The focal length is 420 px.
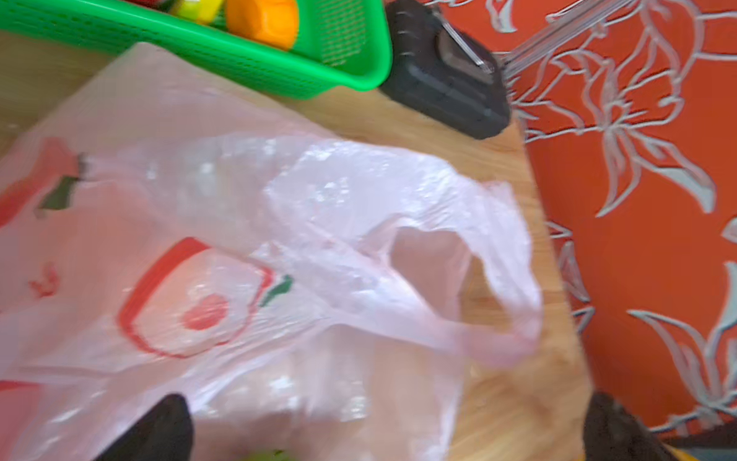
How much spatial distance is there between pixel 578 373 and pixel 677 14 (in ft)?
1.945

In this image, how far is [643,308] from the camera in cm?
71.6

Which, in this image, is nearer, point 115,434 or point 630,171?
point 115,434

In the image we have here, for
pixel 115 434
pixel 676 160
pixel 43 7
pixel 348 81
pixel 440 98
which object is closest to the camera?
pixel 115 434

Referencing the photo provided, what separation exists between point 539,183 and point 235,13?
686 millimetres

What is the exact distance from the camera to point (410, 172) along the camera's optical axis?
21.9 centimetres

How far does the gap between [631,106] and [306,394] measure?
718mm

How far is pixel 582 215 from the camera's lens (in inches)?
31.13

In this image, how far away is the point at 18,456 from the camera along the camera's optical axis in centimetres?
14.3

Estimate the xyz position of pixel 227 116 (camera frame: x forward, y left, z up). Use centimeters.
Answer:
(19.3, 6.5, 5.1)

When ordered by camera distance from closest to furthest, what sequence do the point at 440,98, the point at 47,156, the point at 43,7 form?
the point at 47,156 < the point at 43,7 < the point at 440,98

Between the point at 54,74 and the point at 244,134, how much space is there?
239mm

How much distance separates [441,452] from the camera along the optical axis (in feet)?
1.051

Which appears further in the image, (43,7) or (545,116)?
(545,116)

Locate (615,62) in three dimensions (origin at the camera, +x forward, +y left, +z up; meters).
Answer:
(0.740, -0.468, 0.298)

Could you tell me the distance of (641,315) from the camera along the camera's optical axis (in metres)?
0.716

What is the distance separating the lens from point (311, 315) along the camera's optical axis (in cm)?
20.0

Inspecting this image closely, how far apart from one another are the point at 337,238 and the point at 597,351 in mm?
747

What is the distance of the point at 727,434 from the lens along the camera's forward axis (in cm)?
19.8

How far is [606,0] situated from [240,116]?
2.698 feet

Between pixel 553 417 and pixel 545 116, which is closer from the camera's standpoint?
pixel 553 417

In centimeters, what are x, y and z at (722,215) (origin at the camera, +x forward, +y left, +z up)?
(62.6, -55.0, 2.4)

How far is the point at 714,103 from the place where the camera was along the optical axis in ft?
2.061
